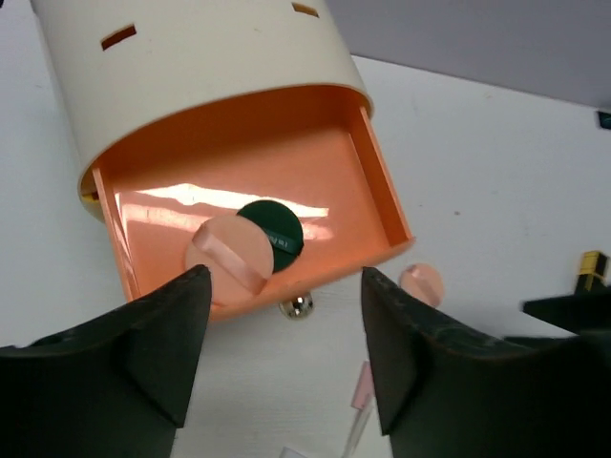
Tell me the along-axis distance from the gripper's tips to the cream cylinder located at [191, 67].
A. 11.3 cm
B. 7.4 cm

A.

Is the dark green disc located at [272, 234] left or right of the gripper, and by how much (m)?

0.013 m left

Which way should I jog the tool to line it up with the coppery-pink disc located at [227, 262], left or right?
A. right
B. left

B.

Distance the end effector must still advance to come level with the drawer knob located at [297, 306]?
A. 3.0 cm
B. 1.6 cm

A.

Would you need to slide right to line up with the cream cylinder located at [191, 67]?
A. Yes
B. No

B.

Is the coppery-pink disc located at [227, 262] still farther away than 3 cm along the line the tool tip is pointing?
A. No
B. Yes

B.

